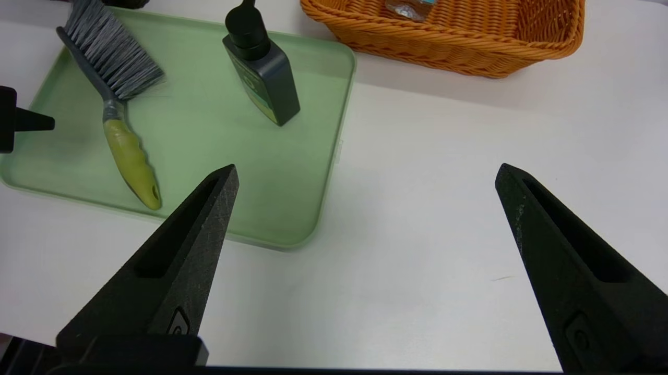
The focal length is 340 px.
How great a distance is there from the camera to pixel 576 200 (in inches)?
14.59

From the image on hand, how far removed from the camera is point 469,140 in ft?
1.302

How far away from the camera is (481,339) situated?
32.8 cm

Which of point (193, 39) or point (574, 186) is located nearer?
point (574, 186)

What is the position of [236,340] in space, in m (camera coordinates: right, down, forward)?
(-0.099, 0.149, 0.333)

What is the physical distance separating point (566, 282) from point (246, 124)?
382 mm

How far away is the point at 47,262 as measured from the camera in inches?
14.25

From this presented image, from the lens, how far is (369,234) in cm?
36.4

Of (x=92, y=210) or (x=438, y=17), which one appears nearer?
(x=92, y=210)

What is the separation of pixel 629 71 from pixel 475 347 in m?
0.396

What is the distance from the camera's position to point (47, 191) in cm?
38.6

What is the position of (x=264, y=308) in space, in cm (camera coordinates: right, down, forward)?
(-7.3, 12.0, 34.2)

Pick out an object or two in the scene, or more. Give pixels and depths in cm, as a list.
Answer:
- bare white table [443,157]: 39.1 cm

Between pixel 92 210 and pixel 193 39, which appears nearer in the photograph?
pixel 92 210

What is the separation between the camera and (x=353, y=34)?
1.299 ft

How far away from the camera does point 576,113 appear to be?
0.405m

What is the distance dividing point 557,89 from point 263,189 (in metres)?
0.378

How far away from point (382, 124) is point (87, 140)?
357 mm
